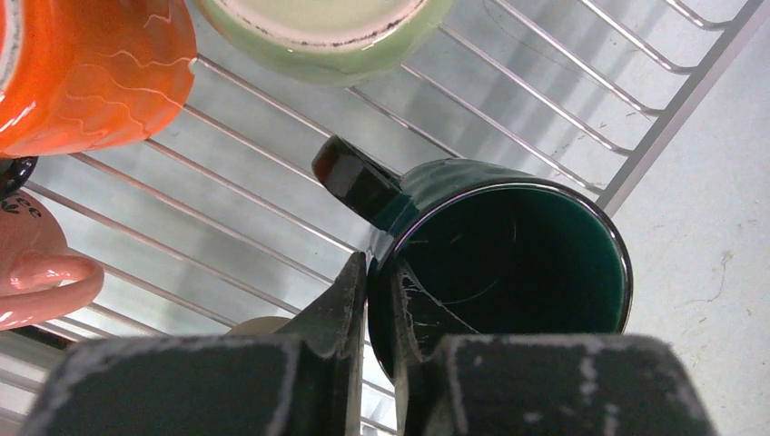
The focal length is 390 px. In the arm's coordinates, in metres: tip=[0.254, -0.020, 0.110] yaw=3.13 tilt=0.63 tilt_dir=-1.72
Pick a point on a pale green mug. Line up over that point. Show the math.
Pale green mug: pixel (330, 43)
Going straight down, the gripper lands at: (368, 206)
Error right in the picture ~ -0.016 m
Error up in the picture ~ 0.074 m
Picture right, in the arm's axes = (cos(yaw), sin(yaw)) = (cos(3.13), sin(3.13)) = (-1.000, 0.012)
Picture up, in the arm's axes = (-sin(yaw), cos(yaw)) = (-0.012, -1.000)
Move = error right * picture right + error up * picture up = -0.016 * (-1.000, 0.012) + 0.074 * (-0.012, -1.000) = (0.015, -0.074) m
Target = tip + move = (0.254, -0.020) + (0.015, -0.074) = (0.269, -0.094) m
Distance to move = sqrt(0.015**2 + (-0.074)**2) = 0.076 m
Lined up already (within 0.02 m)? 0.076 >= 0.02, so no
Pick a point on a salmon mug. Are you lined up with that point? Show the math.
Salmon mug: pixel (97, 54)
Going straight down, the gripper lands at: (368, 206)
Error right in the picture ~ -0.085 m
Error up in the picture ~ 0.074 m
Picture right, in the arm's axes = (cos(yaw), sin(yaw)) = (cos(3.13), sin(3.13)) = (-1.000, 0.012)
Picture up, in the arm's axes = (-sin(yaw), cos(yaw)) = (-0.012, -1.000)
Move = error right * picture right + error up * picture up = -0.085 * (-1.000, 0.012) + 0.074 * (-0.012, -1.000) = (0.084, -0.075) m
Target = tip + move = (0.254, -0.020) + (0.084, -0.075) = (0.338, -0.095) m
Distance to move = sqrt(0.084**2 + (-0.075)**2) = 0.113 m
Lined up (within 0.02 m)? 0.113 >= 0.02, so no
